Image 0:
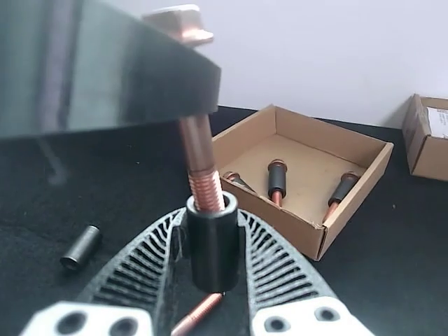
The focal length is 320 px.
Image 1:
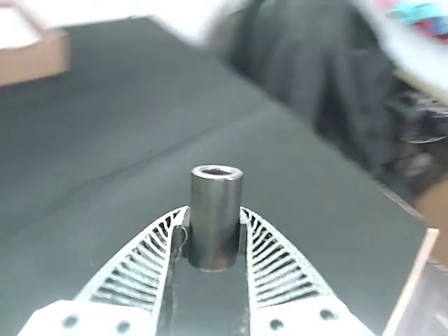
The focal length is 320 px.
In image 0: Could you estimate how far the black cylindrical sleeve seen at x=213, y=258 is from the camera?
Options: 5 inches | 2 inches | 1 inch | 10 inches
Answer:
5 inches
